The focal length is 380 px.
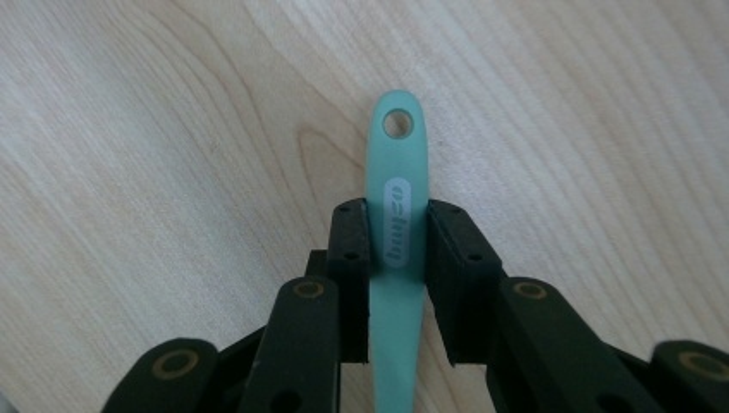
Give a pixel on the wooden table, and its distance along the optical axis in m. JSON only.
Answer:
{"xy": [172, 129], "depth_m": 0.111}

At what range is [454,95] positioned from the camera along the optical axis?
0.359ft

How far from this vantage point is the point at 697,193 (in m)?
0.113

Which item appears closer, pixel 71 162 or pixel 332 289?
pixel 332 289

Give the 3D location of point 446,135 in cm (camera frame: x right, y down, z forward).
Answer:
(2.4, -2.1, 11.1)

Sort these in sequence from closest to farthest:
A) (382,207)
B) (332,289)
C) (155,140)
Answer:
1. (332,289)
2. (382,207)
3. (155,140)

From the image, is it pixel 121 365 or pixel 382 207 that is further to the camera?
pixel 121 365

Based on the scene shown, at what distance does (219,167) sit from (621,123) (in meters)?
0.121

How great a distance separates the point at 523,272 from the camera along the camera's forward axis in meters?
0.118

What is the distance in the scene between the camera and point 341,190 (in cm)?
11.4

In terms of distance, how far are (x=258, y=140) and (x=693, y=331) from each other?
0.496ft

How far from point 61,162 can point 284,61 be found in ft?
0.245

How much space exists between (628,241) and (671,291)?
2.3 centimetres

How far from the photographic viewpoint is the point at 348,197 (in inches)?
4.49

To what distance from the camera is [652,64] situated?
108mm

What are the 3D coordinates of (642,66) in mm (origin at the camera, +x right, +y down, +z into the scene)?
(81, -41, 108)

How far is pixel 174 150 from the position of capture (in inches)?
4.40

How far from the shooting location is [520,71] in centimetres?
10.8
